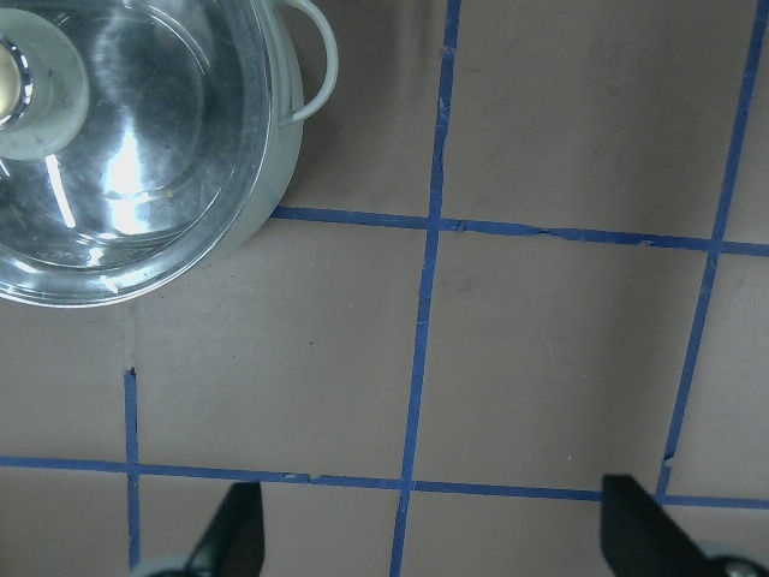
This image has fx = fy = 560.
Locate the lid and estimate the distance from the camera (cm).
(133, 156), 38.6 centimetres
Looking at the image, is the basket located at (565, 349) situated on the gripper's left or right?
I'd need a view that shows the basket, and this one doesn't.
